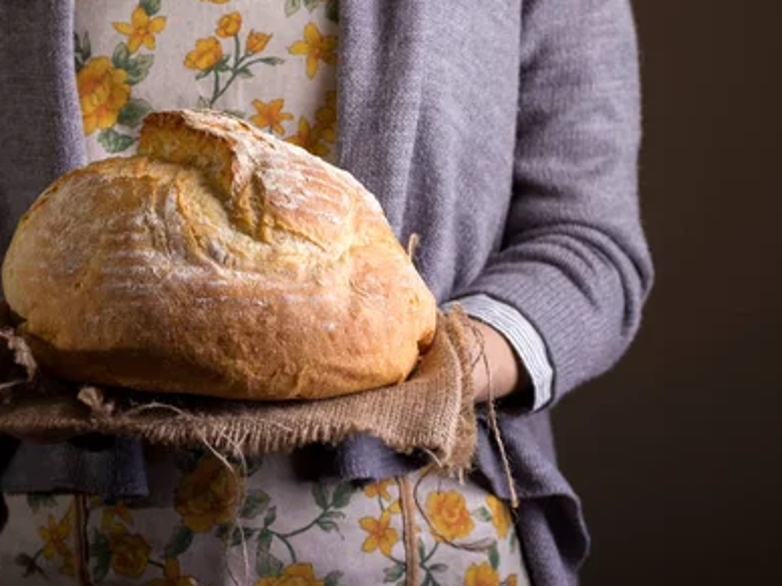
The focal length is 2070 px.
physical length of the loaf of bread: 24.3 centimetres
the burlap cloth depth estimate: 113.7 centimetres
